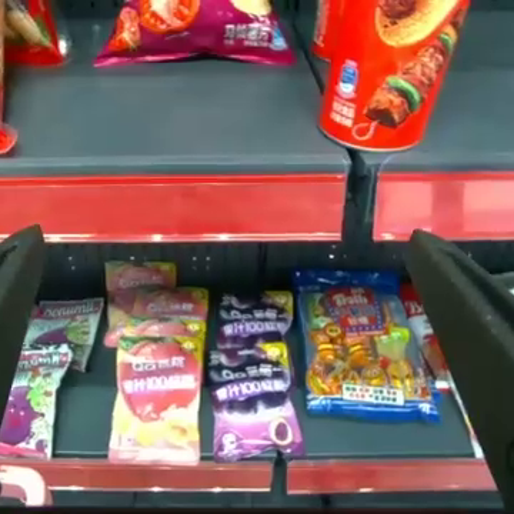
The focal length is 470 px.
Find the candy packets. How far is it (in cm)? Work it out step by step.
Position in the image: (236, 379)
Endpoints: (207, 378), (289, 372)
Span in the image = √((289 - 207)² + (378 - 372)²) = 82 px
Real span ≈ 11.1 cm
Depth = focal length × real span / span in the image = 470 × 11.1 / 82 = 63.6 cm
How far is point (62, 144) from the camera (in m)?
0.286
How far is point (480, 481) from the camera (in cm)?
56.8
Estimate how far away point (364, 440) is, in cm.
56.9
